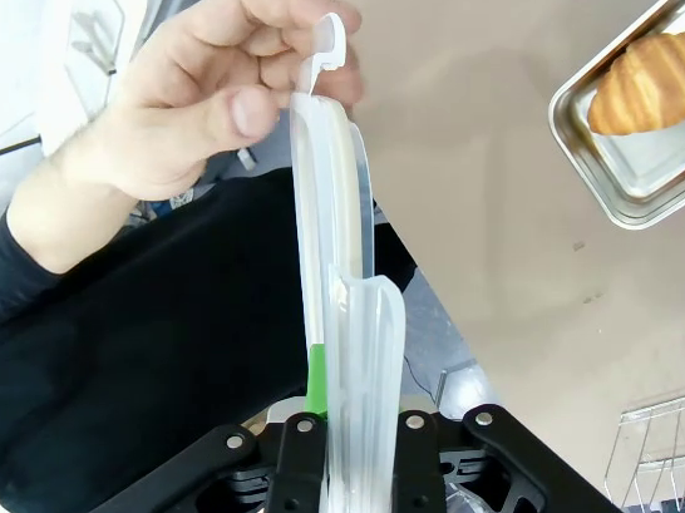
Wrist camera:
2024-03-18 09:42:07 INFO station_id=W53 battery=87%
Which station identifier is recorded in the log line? W53
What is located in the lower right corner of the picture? It is a rack made of metal wire.
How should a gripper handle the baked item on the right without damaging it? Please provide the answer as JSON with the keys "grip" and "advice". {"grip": "gentle", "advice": "Close the jaws slowly around the sides and apply light force so that the pastry is not crushed."}
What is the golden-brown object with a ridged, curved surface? A croissant
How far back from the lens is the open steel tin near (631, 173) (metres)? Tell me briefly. Around 0.333 m.
